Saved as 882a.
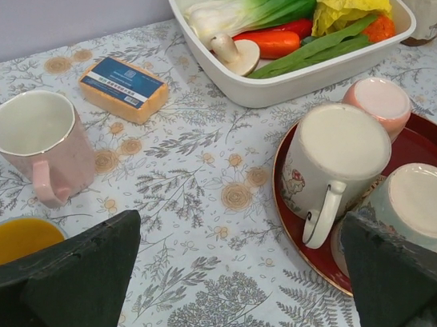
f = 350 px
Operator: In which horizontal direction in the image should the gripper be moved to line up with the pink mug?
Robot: Left
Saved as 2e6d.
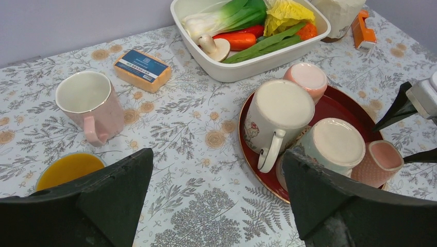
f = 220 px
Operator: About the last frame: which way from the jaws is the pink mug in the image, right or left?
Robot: Left
